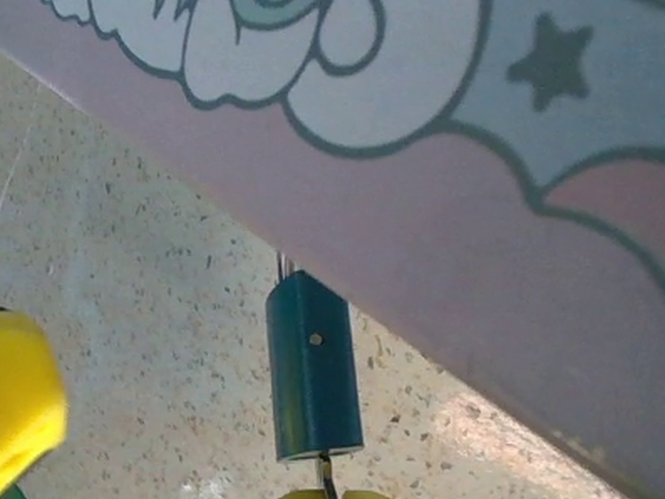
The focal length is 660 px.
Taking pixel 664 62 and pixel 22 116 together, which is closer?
pixel 664 62

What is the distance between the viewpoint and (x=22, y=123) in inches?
12.56

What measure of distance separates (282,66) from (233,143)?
0.49 inches

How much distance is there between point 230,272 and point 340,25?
0.148 meters

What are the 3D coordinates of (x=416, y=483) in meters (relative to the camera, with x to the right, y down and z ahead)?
(0.020, 0.057, 0.158)

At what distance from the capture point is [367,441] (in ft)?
0.551

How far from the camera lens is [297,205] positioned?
0.233 feet

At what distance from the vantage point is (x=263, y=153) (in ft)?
0.245

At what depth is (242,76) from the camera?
77 mm

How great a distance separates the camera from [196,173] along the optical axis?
0.275 feet

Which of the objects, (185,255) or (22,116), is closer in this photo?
(185,255)

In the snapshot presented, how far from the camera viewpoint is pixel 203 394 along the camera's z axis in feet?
0.725

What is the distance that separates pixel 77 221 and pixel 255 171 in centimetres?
22.9

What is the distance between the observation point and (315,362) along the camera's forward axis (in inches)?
3.28

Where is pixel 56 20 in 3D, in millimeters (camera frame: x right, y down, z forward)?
(-46, -38, 110)

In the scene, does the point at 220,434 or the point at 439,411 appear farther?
the point at 220,434

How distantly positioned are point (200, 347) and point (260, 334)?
34 mm
